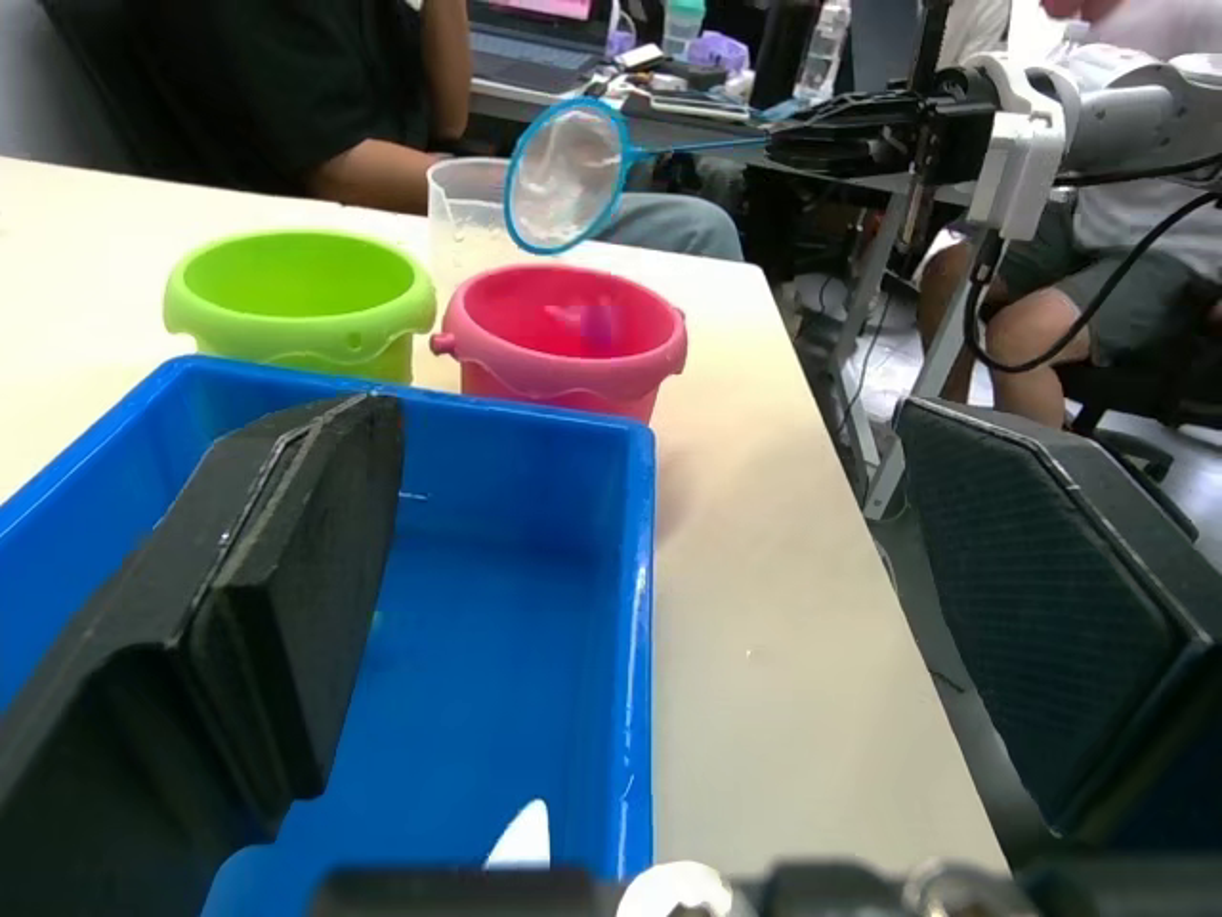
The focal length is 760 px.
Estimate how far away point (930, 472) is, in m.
0.09
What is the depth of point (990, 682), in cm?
8.0
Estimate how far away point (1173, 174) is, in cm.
38.2
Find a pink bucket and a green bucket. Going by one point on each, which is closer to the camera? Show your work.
Pink bucket: pixel (562, 335), depth ≈ 40.1 cm
Green bucket: pixel (325, 325), depth ≈ 31.2 cm
Compare the depths: 31.2 < 40.1
Closer to the camera: green bucket
